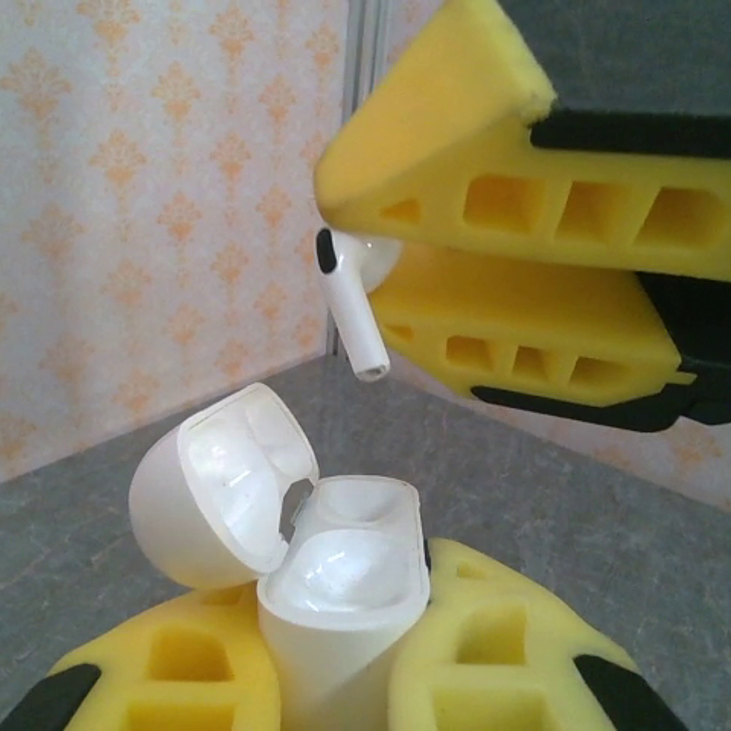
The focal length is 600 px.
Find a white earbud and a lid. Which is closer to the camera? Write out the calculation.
White earbud: at (354, 265), depth ≈ 9.6 cm
Lid: at (210, 486), depth ≈ 6.8 cm
Compare the depths: 6.8 < 9.6
Answer: lid
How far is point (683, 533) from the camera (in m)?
0.564
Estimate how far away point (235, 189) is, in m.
0.698
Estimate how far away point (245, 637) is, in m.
0.067
